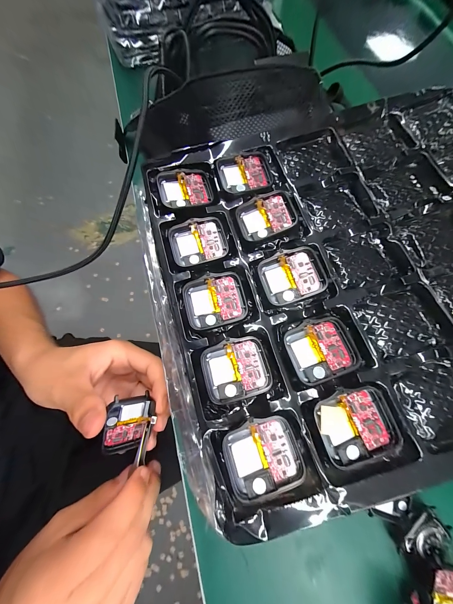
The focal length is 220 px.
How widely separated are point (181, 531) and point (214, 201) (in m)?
1.072

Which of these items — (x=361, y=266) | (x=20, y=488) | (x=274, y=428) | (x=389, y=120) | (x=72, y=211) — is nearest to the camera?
(x=274, y=428)

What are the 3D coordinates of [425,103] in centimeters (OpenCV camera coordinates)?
(17.5, -17.5, 19.8)

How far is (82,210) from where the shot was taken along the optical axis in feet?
4.428

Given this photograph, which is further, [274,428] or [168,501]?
[168,501]

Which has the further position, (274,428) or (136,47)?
(136,47)

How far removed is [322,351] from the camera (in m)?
0.148

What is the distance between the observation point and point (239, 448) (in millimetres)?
135

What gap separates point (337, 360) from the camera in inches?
5.72

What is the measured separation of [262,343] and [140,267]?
40.87 inches

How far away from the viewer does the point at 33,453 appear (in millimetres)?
286

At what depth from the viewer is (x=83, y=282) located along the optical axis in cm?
103.8

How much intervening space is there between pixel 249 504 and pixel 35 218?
1607 mm

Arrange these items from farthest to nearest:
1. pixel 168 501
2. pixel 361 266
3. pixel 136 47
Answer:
pixel 168 501 → pixel 136 47 → pixel 361 266

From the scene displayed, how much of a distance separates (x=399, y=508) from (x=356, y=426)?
0.152 metres

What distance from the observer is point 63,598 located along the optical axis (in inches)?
4.93

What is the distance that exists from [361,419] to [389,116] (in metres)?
0.254

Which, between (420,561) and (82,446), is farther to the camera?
(82,446)

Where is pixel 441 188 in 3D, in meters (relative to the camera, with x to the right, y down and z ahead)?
(0.173, -0.091, 0.180)

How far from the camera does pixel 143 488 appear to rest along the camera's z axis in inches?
6.36

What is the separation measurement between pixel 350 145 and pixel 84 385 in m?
0.302

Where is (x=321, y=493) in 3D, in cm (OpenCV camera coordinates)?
(5.1, 10.3, 12.0)

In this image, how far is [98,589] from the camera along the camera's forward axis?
0.441ft
